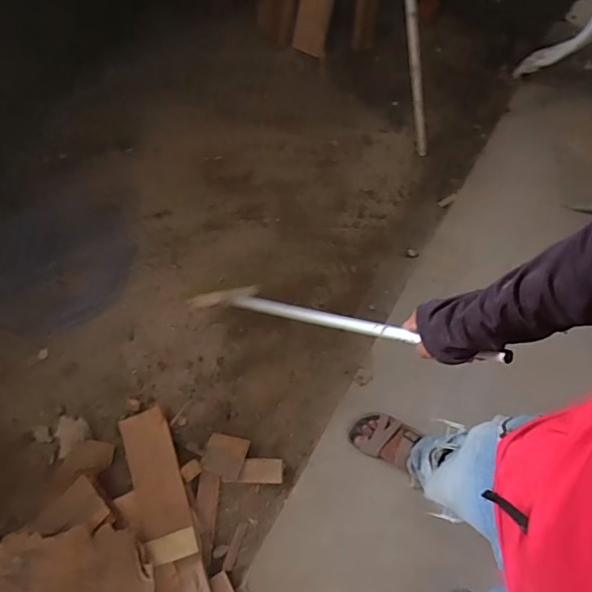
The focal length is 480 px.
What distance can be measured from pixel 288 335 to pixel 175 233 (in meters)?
0.455

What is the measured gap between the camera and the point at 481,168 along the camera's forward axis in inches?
59.32

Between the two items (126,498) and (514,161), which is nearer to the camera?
(126,498)

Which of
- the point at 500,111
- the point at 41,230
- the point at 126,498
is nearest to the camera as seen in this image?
the point at 126,498

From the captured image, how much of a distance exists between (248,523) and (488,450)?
830 mm

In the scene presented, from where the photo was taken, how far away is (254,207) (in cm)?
145.6

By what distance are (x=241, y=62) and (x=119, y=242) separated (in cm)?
80.9

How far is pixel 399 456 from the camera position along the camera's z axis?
1.182 m

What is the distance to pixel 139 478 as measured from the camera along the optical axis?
3.990 feet

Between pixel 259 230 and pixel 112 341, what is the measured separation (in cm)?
52.3

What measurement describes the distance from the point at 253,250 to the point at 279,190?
0.207m

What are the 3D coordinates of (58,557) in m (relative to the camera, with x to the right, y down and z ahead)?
(-0.535, 0.589, 1.089)

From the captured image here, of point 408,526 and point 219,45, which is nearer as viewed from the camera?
point 408,526

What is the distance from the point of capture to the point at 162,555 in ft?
3.597

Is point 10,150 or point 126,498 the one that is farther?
point 10,150

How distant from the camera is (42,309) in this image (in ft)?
4.449

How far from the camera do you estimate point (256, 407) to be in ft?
4.281

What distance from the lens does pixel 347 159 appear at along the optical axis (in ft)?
4.959

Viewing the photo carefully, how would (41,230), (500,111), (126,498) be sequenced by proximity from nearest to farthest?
(126,498), (41,230), (500,111)

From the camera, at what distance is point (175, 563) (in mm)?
1108

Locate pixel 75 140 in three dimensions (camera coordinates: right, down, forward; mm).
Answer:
(-691, -488, 1515)

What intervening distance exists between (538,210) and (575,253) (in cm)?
111.3

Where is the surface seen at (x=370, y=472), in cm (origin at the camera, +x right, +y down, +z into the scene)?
(19.3, 45.6, 124.8)
